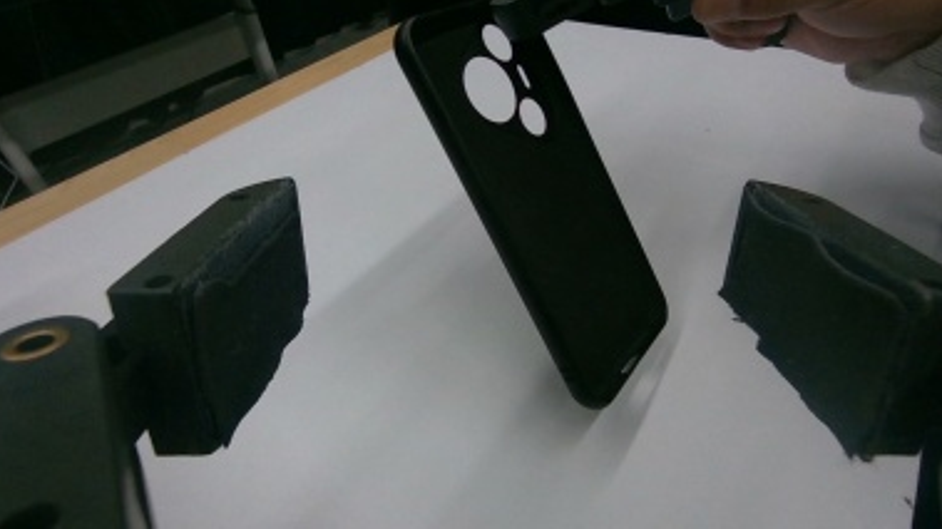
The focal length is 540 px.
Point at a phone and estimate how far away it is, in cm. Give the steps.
Pixel: (528, 165)
Edges: (450, 10), (635, 365)
Apparent span = sqrt((635 - 450)^2 + (365 - 10)^2) = 400 px
Actual span: about 16.6 cm
Distance from the camera = focal length * actual span / apparent span = 540 * 16.6 / 400 = 22.4 cm
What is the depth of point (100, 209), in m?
0.391
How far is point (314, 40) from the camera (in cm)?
239.2
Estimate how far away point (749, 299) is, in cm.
9.5
